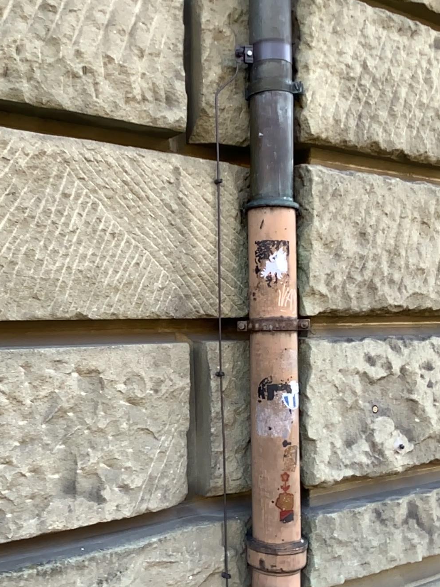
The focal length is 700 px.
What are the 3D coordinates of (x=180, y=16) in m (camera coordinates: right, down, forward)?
(-0.11, -0.76, 1.95)

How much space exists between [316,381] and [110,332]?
1.97 ft

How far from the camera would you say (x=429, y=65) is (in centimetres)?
237

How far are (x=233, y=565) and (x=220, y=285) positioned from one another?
797mm

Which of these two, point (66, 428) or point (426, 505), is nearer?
point (66, 428)

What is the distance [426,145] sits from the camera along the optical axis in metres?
2.34

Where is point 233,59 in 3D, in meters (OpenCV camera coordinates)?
(0.04, -0.68, 2.06)

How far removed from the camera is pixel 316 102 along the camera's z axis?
2058 mm

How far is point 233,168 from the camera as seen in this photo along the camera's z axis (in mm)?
2025

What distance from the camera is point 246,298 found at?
201 cm

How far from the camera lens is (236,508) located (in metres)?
2.04

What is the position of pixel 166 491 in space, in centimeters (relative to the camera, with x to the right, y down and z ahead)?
(-14, 53, 187)

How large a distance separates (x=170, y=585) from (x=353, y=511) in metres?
0.59

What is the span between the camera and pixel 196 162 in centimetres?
196

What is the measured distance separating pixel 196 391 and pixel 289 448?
30 cm

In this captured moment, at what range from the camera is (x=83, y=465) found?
67.3 inches

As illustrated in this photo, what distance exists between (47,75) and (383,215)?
108 cm

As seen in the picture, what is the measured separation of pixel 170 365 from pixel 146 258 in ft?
0.96

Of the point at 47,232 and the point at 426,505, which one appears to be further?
the point at 426,505

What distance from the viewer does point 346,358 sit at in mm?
2066
